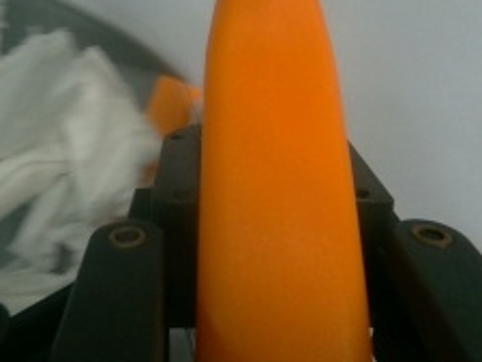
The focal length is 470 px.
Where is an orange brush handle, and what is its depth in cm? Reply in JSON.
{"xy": [283, 343], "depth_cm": 6.4}
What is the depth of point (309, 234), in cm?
7.0
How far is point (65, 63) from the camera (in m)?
0.15
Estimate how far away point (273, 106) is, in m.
0.08
